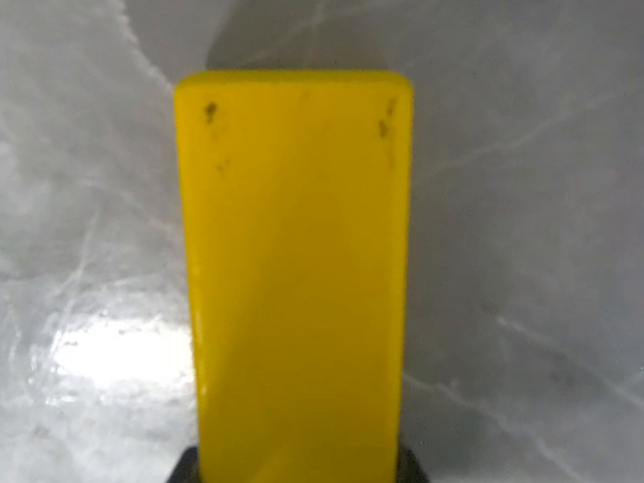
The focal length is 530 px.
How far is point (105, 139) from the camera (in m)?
0.083
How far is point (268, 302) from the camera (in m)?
0.071
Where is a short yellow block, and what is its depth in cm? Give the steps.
Pixel: (297, 287)
Edge pixels: (194, 365), (401, 365)
Size in the image = 401 − 194 = 207 px
Real size ≈ 2.8 cm
Distance from the camera = focal length × real size / size in the image = 530 × 2.8 / 207 = 7.2 cm
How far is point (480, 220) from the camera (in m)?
0.083
